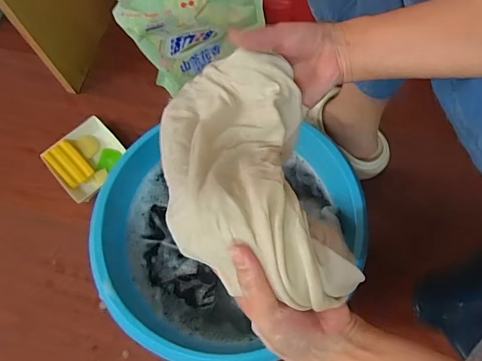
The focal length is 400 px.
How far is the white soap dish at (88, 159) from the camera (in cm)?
71.4
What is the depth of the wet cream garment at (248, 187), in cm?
32.5
